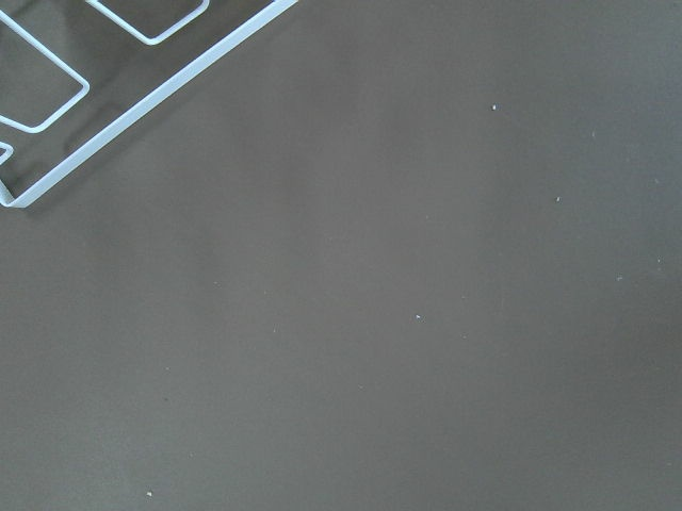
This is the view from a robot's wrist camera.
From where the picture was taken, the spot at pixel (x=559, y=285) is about 299 millimetres away.
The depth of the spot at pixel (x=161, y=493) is 313 millimetres.
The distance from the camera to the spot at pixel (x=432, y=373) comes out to 304 millimetres.
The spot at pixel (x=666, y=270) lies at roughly 296 millimetres from the camera.
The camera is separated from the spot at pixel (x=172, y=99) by 301 millimetres.
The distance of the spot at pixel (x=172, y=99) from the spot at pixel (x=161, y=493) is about 246 millimetres.
